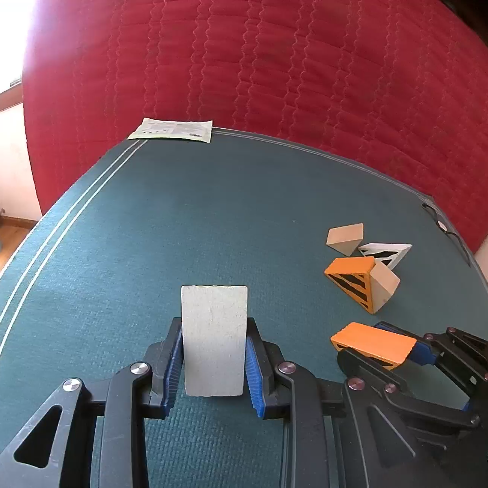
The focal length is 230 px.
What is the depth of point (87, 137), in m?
0.46
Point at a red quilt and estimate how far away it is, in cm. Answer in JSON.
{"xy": [374, 110], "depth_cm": 34.1}
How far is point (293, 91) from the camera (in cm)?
36.0
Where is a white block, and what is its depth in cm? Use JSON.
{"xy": [213, 312], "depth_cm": 10.2}
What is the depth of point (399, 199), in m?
0.34
